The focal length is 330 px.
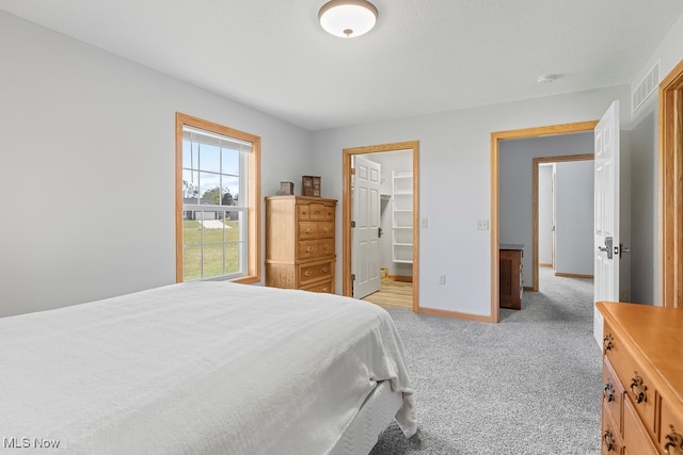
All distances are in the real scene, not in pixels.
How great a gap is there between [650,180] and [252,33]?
3.31m

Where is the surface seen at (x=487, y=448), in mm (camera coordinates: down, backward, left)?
(1121, -1685, -739)

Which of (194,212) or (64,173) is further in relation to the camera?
(194,212)

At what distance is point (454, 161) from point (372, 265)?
7.08ft

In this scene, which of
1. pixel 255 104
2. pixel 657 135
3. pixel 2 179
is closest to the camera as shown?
pixel 2 179

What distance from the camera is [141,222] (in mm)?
2756

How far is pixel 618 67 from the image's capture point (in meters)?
2.82

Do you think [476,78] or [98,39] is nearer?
[98,39]

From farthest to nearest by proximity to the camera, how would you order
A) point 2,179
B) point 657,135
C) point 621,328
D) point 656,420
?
point 657,135 → point 2,179 → point 621,328 → point 656,420

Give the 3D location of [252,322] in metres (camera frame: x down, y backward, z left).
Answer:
(0.39, -1.36, 0.36)

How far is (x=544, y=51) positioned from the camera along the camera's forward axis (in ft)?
8.36

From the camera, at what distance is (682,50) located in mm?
2068

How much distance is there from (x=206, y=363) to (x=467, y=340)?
283 centimetres

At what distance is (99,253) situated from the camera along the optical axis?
2.47 metres

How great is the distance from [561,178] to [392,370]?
7.12m

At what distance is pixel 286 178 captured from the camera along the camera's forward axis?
444cm

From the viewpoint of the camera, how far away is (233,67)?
2.81m

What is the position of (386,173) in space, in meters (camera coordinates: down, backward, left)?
(-1.08, -6.60, -0.90)

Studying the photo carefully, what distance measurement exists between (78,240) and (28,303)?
48cm

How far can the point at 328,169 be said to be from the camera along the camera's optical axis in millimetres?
4777

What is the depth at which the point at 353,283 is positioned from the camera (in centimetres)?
475

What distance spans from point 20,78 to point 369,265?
430 cm

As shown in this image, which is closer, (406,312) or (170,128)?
(170,128)
